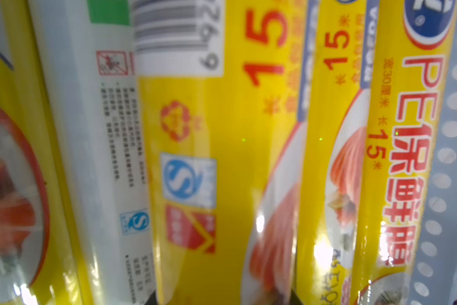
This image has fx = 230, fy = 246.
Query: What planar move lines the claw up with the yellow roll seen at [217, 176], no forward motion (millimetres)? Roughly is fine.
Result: Left by 2 mm; up by 62 mm
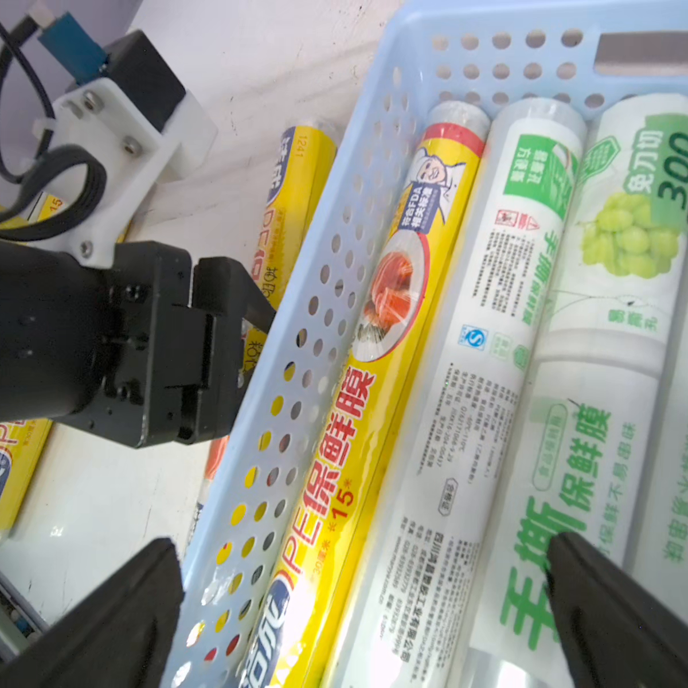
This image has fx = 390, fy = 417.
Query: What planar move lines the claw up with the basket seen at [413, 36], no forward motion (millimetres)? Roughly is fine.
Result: Right by 24 mm; up by 127 mm
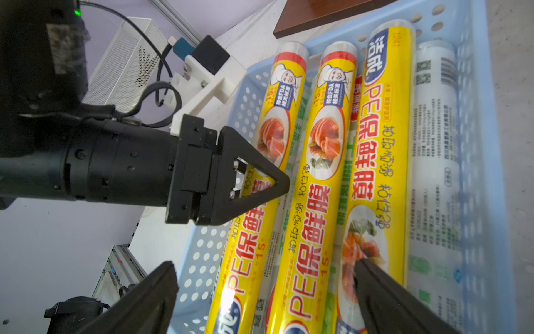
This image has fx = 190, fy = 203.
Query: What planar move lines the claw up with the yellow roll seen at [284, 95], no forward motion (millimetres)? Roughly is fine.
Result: Right by 21 mm; up by 58 mm
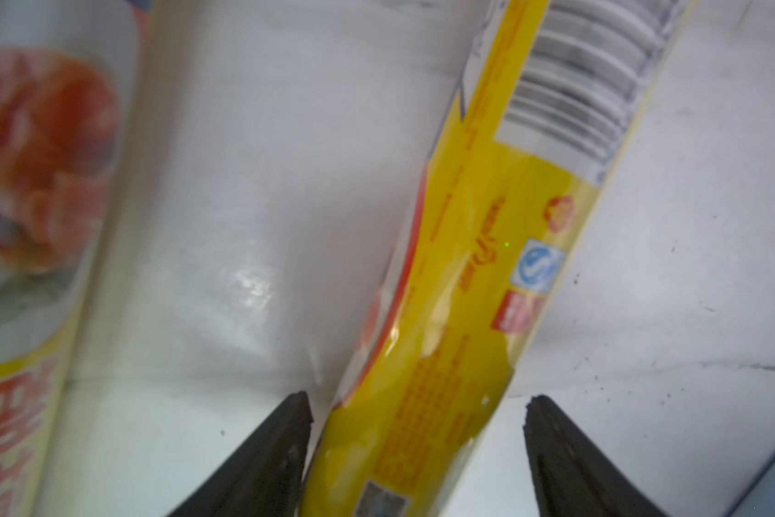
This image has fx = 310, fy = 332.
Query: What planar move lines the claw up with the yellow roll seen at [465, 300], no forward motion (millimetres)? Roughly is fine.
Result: Right by 8 mm; up by 51 mm
